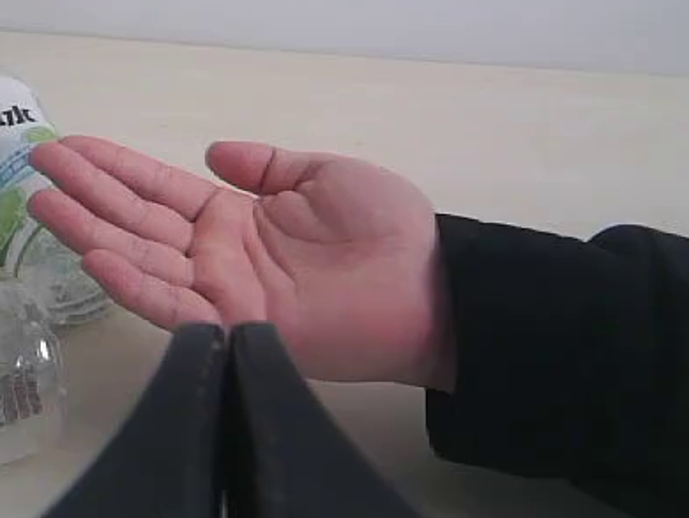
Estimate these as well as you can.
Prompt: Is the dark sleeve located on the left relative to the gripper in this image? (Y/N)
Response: N

